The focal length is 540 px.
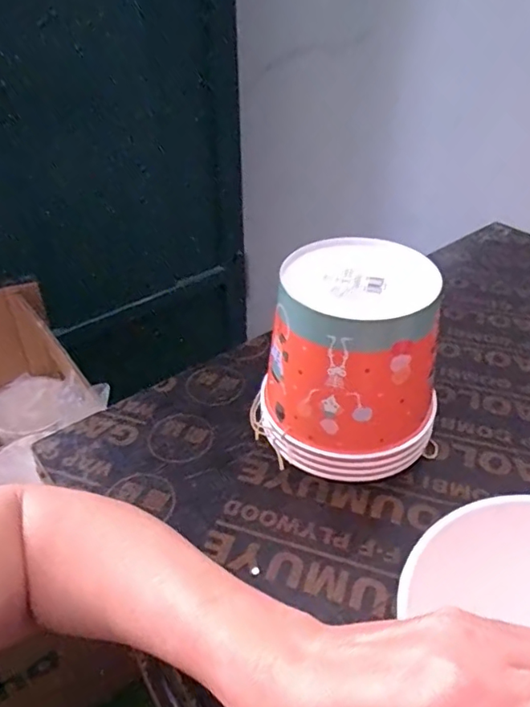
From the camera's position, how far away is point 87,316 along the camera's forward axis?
4.466 feet

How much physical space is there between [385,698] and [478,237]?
84.6cm

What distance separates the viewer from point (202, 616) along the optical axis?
0.804 feet

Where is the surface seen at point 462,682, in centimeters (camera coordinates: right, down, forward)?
(6.1, 10.2, 16.7)

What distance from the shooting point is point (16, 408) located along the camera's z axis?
1.10 meters

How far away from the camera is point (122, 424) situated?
544mm

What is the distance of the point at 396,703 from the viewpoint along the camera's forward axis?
17.3 centimetres

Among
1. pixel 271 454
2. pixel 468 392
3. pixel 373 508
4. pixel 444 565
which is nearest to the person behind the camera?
pixel 444 565

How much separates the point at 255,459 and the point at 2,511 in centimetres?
24.4

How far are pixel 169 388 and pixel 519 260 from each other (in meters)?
0.58

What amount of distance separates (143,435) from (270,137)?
1.12 meters

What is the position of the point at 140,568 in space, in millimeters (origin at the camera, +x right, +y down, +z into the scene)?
(-65, 113, 281)

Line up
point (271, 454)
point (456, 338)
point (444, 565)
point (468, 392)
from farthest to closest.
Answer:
point (456, 338) > point (468, 392) > point (271, 454) > point (444, 565)

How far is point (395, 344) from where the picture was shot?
16.28 inches

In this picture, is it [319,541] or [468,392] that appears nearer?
[319,541]

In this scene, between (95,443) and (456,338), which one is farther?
(456,338)

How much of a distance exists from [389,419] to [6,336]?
914 mm

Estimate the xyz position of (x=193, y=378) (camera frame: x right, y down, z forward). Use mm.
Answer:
(-79, 28, 601)

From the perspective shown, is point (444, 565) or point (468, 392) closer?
point (444, 565)

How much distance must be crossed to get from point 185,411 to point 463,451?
0.28 m

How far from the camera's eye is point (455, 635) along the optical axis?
7.25 inches

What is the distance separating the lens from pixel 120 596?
0.27 meters

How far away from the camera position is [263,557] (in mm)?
424
